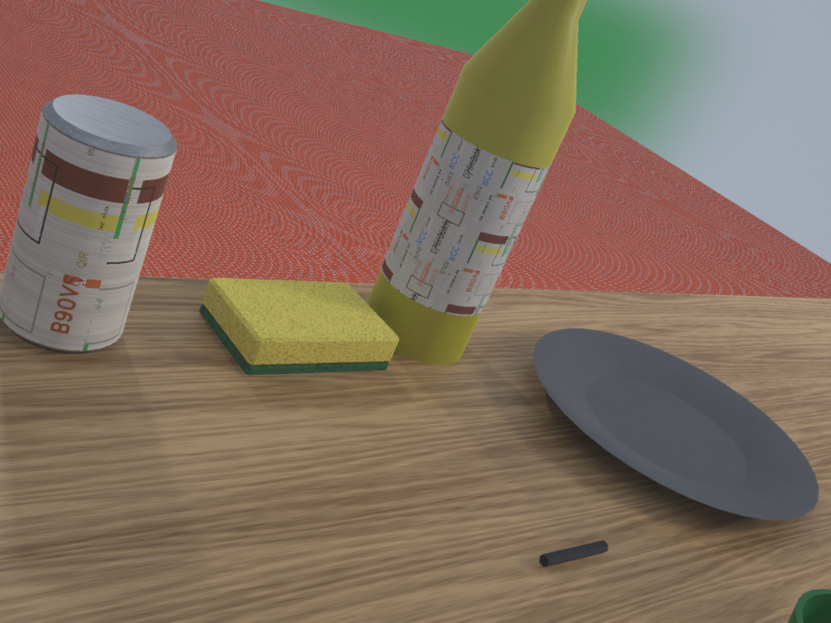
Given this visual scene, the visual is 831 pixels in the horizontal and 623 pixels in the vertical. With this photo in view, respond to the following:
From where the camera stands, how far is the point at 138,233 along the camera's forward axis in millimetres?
501

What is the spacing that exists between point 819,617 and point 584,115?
231.66 inches

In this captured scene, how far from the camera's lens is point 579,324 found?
32.75 inches

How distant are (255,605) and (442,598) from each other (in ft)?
0.309

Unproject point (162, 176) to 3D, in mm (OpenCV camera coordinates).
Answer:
(-127, -68, 495)

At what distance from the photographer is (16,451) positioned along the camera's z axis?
441 millimetres

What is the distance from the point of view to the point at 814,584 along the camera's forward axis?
1.984ft

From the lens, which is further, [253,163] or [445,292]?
[253,163]

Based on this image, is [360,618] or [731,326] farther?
[731,326]

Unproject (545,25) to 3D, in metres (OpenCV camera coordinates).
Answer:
(0.077, -0.170, 0.586)

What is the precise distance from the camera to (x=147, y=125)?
504 mm

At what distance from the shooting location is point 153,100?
10.947ft

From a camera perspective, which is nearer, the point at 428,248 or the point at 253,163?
the point at 428,248

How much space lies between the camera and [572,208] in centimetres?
415.3

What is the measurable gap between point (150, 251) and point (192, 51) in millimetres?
1911

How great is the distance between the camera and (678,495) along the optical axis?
63.8 cm

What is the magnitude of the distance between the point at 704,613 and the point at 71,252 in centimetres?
38.1
